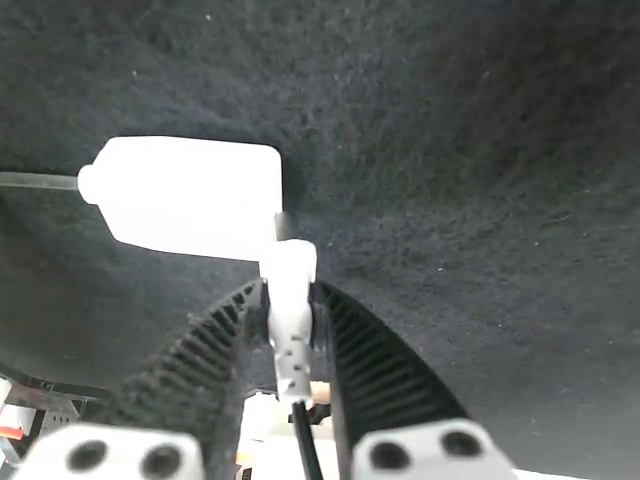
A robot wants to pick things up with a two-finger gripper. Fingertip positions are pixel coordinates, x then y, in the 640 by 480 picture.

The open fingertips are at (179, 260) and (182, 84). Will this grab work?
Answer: Yes

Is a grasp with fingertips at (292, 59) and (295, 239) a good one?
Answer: No

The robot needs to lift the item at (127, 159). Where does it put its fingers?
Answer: [[155, 84], [222, 265]]

